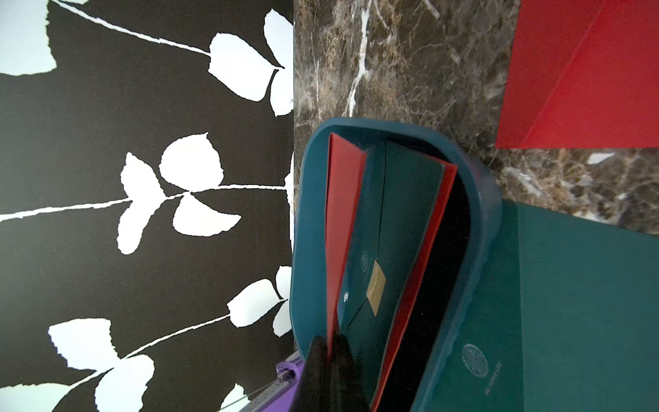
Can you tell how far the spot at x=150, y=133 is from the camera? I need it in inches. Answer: 11.5 in.
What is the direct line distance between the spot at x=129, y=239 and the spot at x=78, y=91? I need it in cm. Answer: They're about 16.3 cm apart.
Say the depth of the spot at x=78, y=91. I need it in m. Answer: 0.251 m from the camera.
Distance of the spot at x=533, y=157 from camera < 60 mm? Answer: no
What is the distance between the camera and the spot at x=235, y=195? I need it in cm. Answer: Roughly 36.9 cm from the viewpoint.
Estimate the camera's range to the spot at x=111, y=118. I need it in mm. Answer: It's about 269 mm away.
